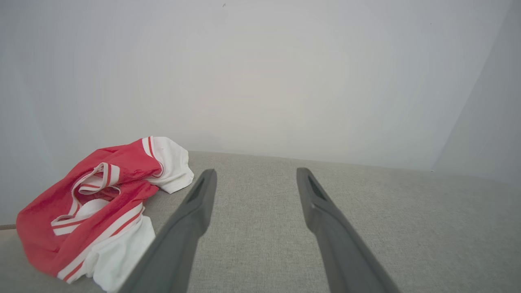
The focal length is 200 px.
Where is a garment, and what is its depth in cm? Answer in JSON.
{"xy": [110, 195], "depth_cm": 24.6}
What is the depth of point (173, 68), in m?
0.51
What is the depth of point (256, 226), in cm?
26.5
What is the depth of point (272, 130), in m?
0.61
